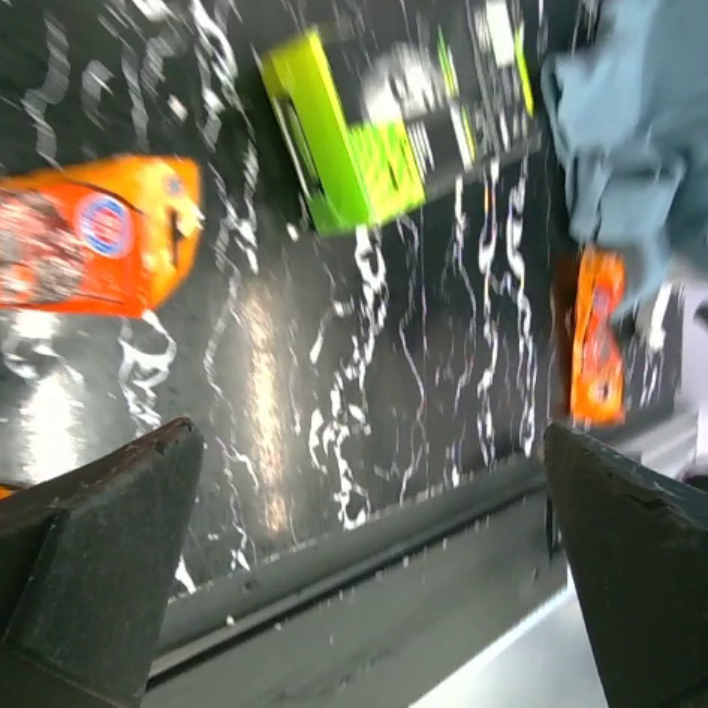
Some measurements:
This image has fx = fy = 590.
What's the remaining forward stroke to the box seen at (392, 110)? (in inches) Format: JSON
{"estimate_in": 9.1}
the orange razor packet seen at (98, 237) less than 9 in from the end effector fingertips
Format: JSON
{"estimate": true}
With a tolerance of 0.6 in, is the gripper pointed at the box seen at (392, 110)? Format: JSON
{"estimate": false}
